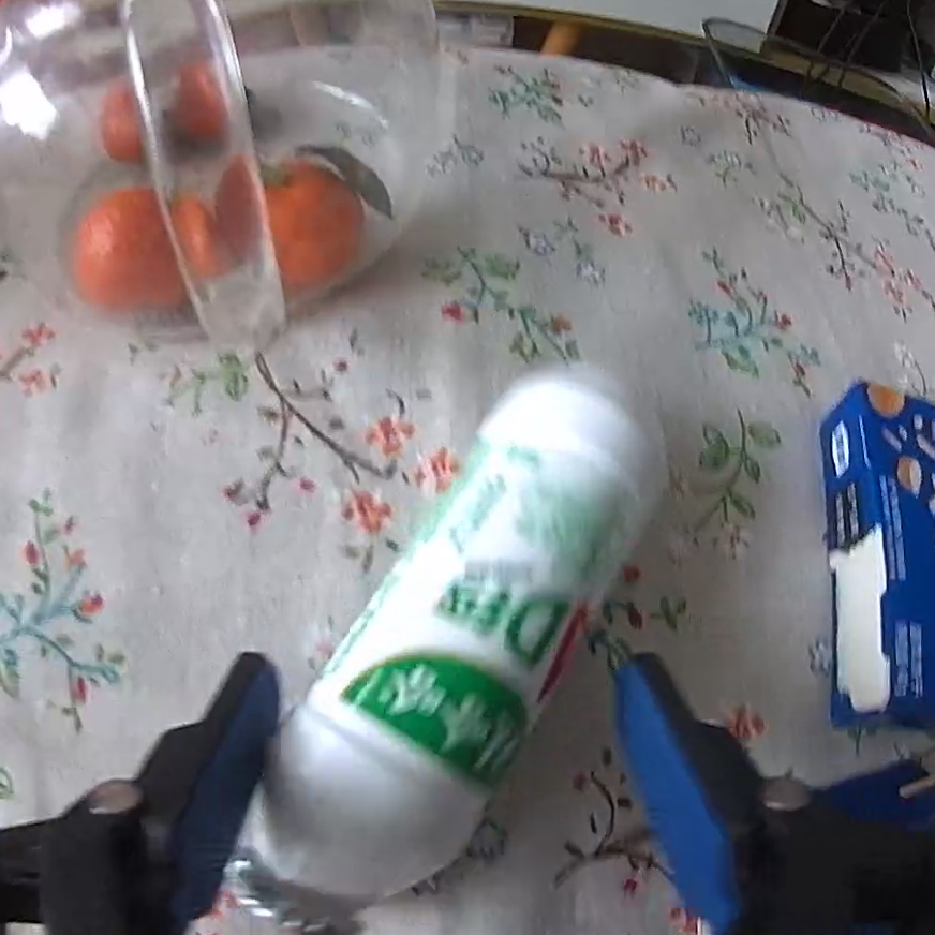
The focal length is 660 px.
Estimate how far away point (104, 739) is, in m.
0.12
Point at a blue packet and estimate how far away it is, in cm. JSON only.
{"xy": [925, 546], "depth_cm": 13.2}
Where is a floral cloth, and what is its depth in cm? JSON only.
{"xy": [8, 531], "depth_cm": 13.9}
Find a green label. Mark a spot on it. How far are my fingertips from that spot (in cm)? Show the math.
Where the fingertips would meet: at (444, 673), depth ≈ 13.1 cm
Green label: at (443, 706), depth ≈ 9.6 cm
Ahead = object depth − fingertip depth = 9.6 − 13.1 = -3.5 cm
Right of the fingertips ≈ 0.0 cm
Down from the fingertips ≈ -0.4 cm
Total distance = √(ahead² + right² + down²) = √((-3.5)² + 0.0² + (-0.4)²) = 3.5 cm
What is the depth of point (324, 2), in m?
0.11
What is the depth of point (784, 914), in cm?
5.3
